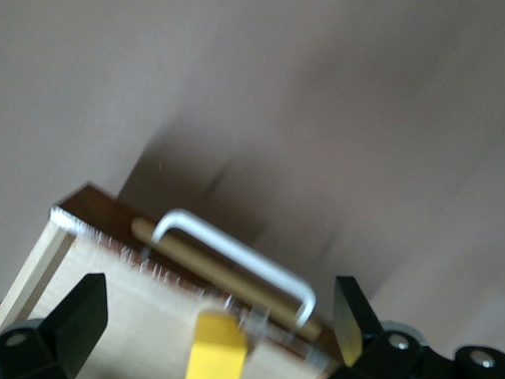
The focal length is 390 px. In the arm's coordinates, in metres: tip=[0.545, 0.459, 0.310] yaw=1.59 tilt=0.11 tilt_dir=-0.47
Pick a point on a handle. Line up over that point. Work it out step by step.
Handle: at (243, 254)
Where the gripper would land: (251, 139)
Gap right in the image: about -0.004 m
Gap up in the image: about -0.082 m
Image right, in the arm's axes = (cos(yaw), sin(yaw)) = (cos(1.59), sin(1.59)) = (-0.019, 1.000)
Image up, in the arm's axes = (-sin(yaw), cos(yaw)) = (-1.000, -0.019)
Move = gap right * image right + gap up * image up = -0.004 * (-0.019, 1.000) + (-0.082) * (-1.000, -0.019) = (0.082, -0.002) m
Target = tip + move = (0.545, 0.459) + (0.082, -0.002) = (0.627, 0.457) m
Distance to move = sqrt(0.082^2 + (-0.002)^2) = 0.082 m
Lined up before moving (within 0.02 m)? 0.082 >= 0.02, so no
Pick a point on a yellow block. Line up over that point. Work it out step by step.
Yellow block: at (217, 352)
Where the gripper would land: (251, 139)
Gap right in the image: about -0.033 m
Gap up in the image: about -0.196 m
Image right, in the arm's axes = (cos(yaw), sin(yaw)) = (cos(1.59), sin(1.59)) = (-0.019, 1.000)
Image up, in the arm's axes = (-sin(yaw), cos(yaw)) = (-1.000, -0.019)
Move = gap right * image right + gap up * image up = -0.033 * (-0.019, 1.000) + (-0.196) * (-1.000, -0.019) = (0.197, -0.029) m
Target = tip + move = (0.545, 0.459) + (0.197, -0.029) = (0.742, 0.430) m
Distance to move = sqrt(0.197^2 + (-0.029)^2) = 0.199 m
Lined up before moving (within 0.02 m)? 0.199 >= 0.02, so no
